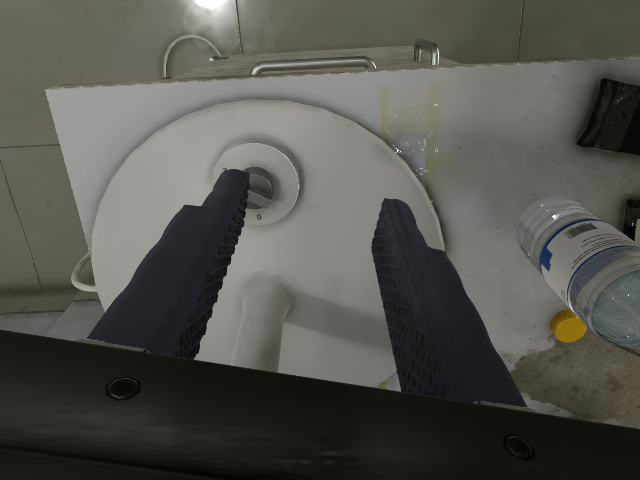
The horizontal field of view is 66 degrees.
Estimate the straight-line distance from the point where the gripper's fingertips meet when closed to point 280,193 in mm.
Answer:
195

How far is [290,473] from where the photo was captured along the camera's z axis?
0.062 metres

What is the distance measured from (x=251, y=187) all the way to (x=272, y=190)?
17mm

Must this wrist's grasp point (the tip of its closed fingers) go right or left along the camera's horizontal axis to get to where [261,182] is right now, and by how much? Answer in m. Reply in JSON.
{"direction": "left", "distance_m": 0.042}

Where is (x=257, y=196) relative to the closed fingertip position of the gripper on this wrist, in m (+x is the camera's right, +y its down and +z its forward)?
(-0.044, -0.021, 0.164)

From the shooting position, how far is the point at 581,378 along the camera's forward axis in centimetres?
52.6

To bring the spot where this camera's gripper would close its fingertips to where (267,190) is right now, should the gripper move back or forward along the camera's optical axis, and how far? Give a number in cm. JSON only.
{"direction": "forward", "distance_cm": 17.4}

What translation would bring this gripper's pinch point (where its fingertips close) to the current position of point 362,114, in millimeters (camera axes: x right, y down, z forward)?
(38, -92, 201)

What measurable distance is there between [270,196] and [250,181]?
1.9cm

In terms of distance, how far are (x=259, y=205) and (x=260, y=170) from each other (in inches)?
1.14

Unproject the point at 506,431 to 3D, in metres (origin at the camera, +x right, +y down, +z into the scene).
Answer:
(0.029, 0.030, 0.077)

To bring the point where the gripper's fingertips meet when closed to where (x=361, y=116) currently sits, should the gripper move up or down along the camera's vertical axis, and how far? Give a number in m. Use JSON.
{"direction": "up", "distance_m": 0.090}

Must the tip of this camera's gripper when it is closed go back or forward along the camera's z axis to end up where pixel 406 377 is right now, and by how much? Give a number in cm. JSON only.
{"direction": "back", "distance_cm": 7.9}

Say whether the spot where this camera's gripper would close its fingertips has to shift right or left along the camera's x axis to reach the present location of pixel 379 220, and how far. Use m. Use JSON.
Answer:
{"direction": "right", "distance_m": 0.028}

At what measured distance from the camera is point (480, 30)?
3.525ft

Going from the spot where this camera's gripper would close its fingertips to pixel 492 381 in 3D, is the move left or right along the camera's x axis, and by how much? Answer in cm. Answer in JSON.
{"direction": "right", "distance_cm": 4.0}

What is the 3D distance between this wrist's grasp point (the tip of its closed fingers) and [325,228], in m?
0.211

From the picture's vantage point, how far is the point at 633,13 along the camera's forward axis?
106.1cm

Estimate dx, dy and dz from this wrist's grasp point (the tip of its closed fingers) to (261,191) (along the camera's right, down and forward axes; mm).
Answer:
(-42, -25, 171)

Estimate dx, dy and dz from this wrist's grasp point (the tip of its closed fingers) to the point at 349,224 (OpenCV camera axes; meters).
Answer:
(0.028, -0.001, 0.213)
